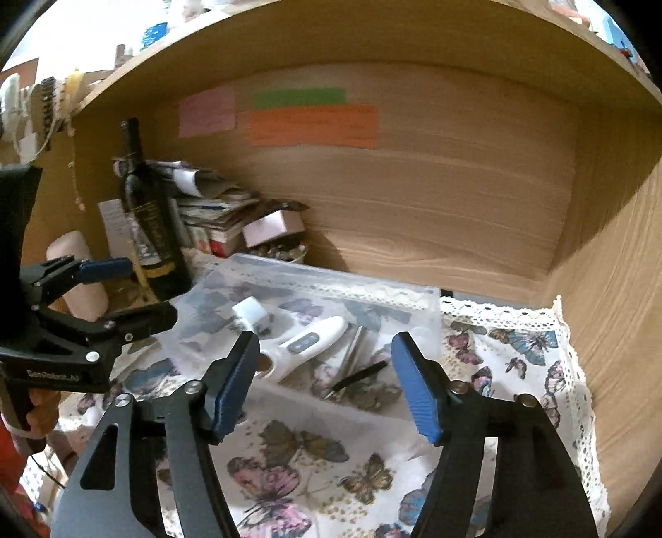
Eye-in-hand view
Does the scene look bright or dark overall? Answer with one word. Bright
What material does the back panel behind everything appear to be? Light-coloured wood
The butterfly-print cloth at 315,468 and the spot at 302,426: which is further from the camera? The spot at 302,426.
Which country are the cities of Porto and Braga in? Portugal
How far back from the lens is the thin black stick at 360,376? 0.236 m.
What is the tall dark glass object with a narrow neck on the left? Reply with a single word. Bottle
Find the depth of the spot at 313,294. 0.366 m.
